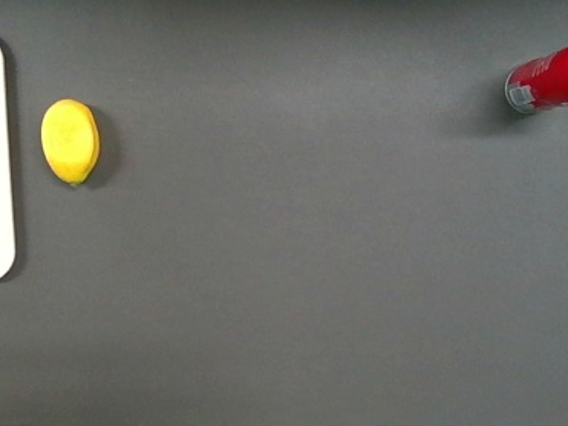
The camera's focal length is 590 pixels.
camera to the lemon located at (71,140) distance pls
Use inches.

approx. 23.3 inches

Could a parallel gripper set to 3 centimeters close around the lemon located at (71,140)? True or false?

false

